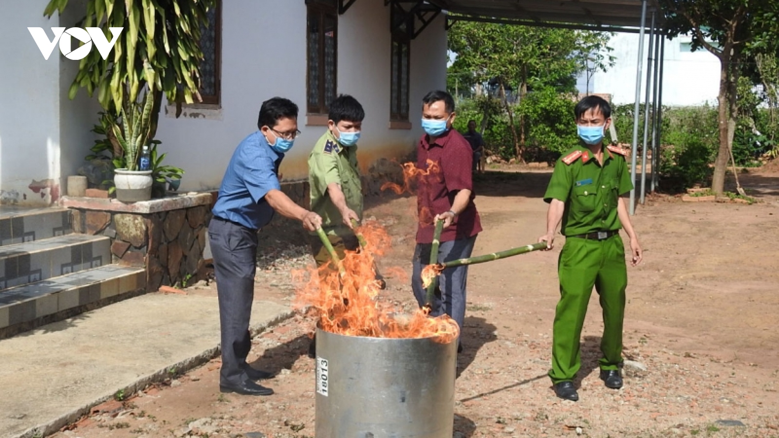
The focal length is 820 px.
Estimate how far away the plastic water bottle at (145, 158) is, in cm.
706.2
